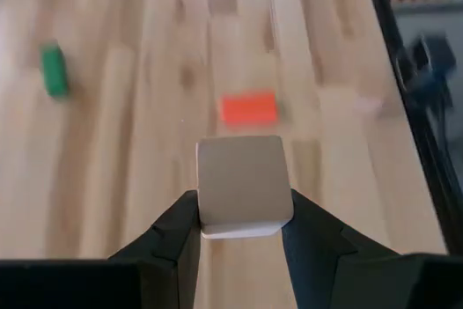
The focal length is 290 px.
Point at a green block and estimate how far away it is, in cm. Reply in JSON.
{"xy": [51, 52], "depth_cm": 36.7}
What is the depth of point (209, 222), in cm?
8.7
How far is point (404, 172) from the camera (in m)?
0.300
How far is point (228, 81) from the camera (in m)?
0.354
